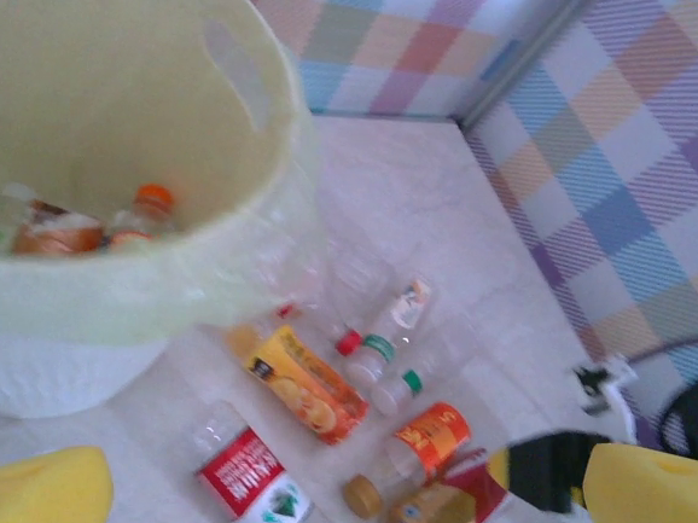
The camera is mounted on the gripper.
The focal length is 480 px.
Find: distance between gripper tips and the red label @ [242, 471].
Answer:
33.3 cm.
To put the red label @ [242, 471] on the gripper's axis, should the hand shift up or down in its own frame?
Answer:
Down.
